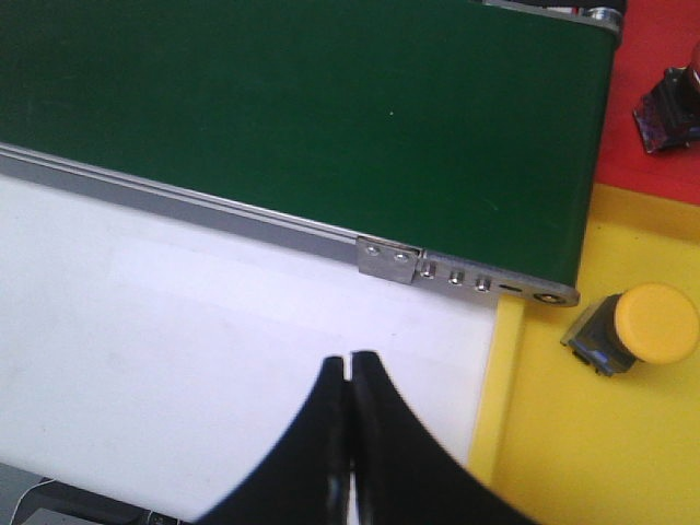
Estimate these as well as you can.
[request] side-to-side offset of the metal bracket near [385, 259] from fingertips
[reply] 0.7 inches to the right
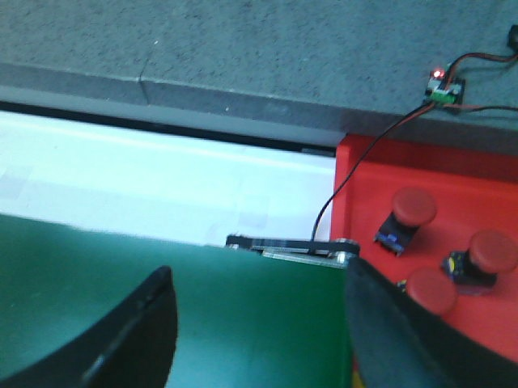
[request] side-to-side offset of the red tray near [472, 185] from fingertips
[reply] 9.1 inches to the right
